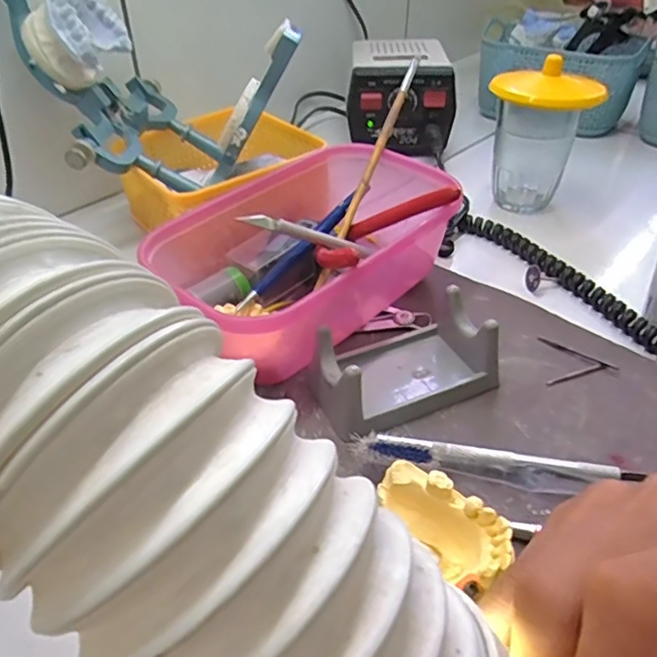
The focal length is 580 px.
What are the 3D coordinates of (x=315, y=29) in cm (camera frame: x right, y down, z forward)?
(-1.5, -33.8, 65.6)

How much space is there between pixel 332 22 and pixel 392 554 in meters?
0.667

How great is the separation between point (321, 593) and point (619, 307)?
13.27 inches

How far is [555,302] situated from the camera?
0.389m

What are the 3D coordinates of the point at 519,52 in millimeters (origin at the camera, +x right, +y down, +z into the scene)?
(198, -287, 603)

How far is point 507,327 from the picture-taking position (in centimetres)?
36.6

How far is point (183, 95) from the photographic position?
70.3cm

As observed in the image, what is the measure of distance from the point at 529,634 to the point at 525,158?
1.327 ft

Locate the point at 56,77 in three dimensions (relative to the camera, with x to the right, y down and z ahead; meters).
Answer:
(-0.185, -0.171, 0.395)

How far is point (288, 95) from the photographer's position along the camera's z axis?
69.7 cm

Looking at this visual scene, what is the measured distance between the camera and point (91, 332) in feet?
0.305

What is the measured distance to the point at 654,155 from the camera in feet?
1.956

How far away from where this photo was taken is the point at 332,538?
98 mm

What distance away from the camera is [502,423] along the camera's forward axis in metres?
0.306

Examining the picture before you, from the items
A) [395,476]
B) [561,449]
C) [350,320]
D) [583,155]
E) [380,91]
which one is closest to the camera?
[395,476]

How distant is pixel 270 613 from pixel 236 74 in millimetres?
691

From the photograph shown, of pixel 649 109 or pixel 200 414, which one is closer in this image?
pixel 200 414

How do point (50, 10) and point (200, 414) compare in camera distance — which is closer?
point (200, 414)

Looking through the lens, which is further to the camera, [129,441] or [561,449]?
[561,449]

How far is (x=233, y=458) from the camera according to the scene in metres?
0.092

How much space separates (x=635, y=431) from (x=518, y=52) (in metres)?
0.456

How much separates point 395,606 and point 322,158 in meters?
0.365

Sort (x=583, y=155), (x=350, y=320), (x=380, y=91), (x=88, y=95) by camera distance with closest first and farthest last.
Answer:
(x=350, y=320) → (x=88, y=95) → (x=380, y=91) → (x=583, y=155)
